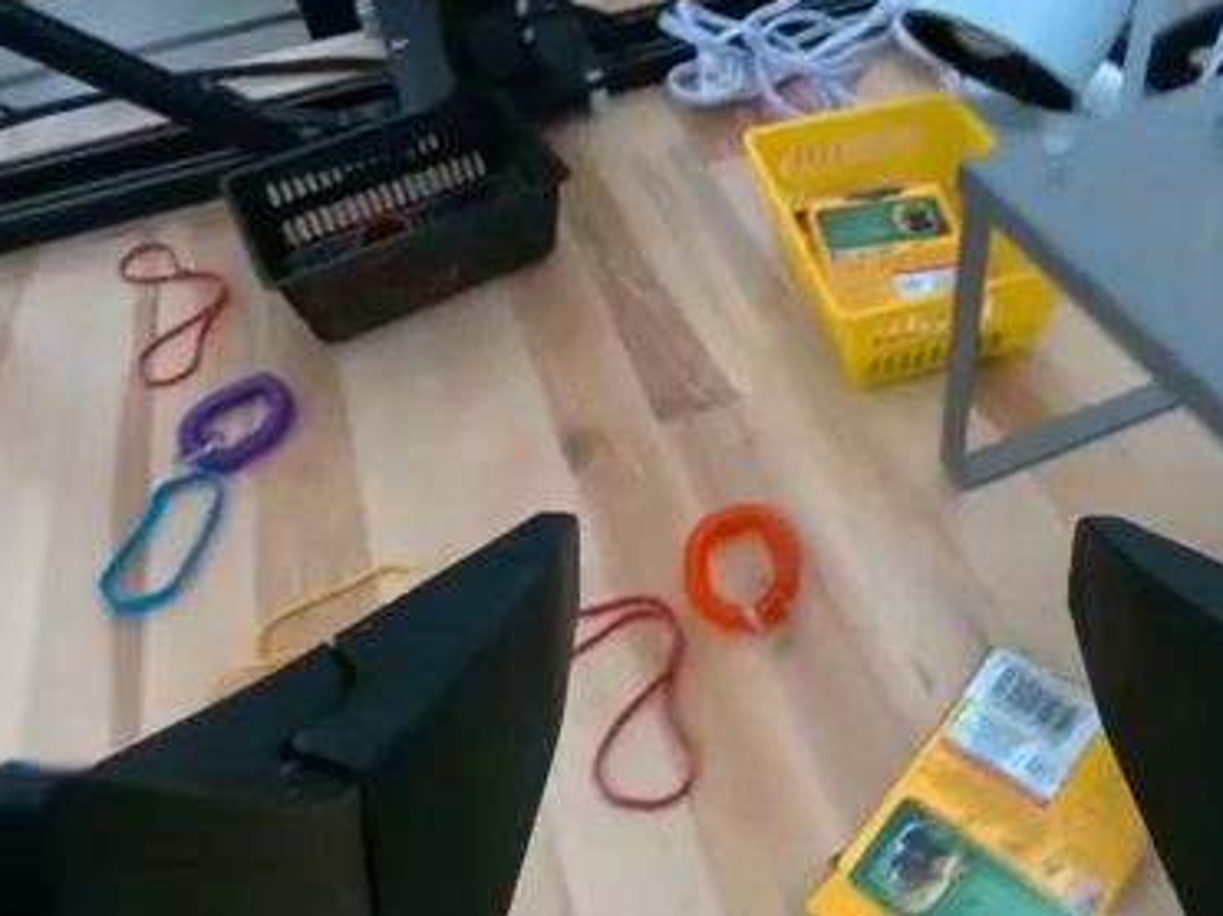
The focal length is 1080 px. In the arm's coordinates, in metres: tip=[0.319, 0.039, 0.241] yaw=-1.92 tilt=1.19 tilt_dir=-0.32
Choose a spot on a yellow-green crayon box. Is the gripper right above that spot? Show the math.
Yellow-green crayon box: at (984, 868)
Spot straight below the gripper: below the image
Error right in the image ≈ 0.045 m
Error up in the image ≈ 0.069 m
Image right, in the arm's axes = (cos(yaw), sin(yaw)) = (cos(-1.92), sin(-1.92)) = (-0.342, -0.940)
Image up, in the arm's axes = (-sin(yaw), cos(yaw)) = (0.940, -0.342)
Move = error right × image right + error up × image up = 0.045 × (-0.342, -0.940) + 0.069 × (0.940, -0.342) = (0.049, -0.066) m
Goal = tip + move = (0.319, 0.039) + (0.049, -0.066) = (0.368, -0.027) m
Length of the move = √(0.049² + (-0.066)²) = 0.082 m
Lined up (within 0.02 m)? 0.082 ≥ 0.02, so no
